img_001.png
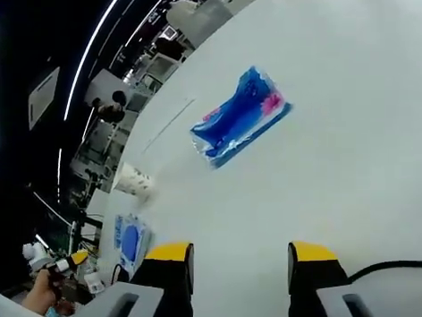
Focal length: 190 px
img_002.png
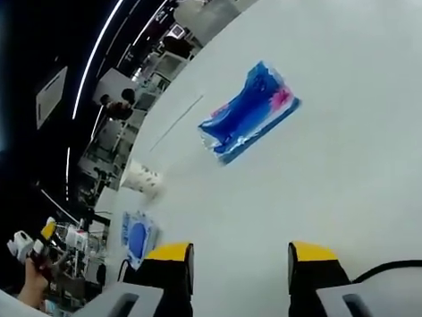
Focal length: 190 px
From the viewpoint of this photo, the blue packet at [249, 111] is 23.8cm away.
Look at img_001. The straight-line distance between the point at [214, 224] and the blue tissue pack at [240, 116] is 14.1cm.
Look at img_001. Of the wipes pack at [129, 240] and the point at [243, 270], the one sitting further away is the wipes pack at [129, 240].
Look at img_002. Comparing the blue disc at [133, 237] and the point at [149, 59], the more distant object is the point at [149, 59].
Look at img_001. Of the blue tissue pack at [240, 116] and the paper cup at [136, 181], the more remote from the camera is the paper cup.
